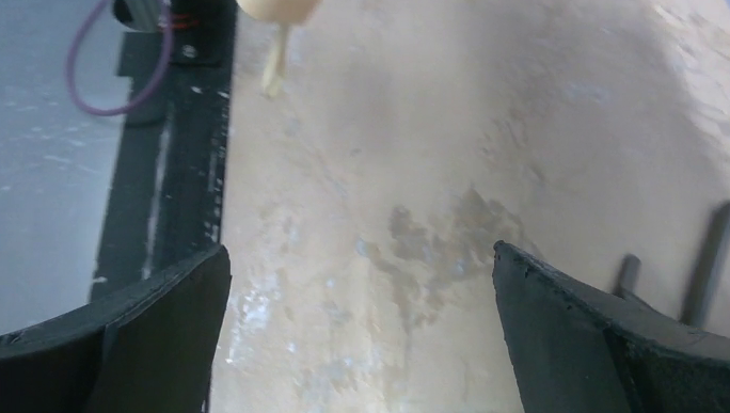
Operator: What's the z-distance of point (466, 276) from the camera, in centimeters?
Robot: 48 cm.
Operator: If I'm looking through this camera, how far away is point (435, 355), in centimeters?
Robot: 44 cm.
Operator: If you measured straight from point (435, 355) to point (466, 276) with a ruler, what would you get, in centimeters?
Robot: 9 cm.
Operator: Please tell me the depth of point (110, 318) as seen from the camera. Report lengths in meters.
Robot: 0.09 m.
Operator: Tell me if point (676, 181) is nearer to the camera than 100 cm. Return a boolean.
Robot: True
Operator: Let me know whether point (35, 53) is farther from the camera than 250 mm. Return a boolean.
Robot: True
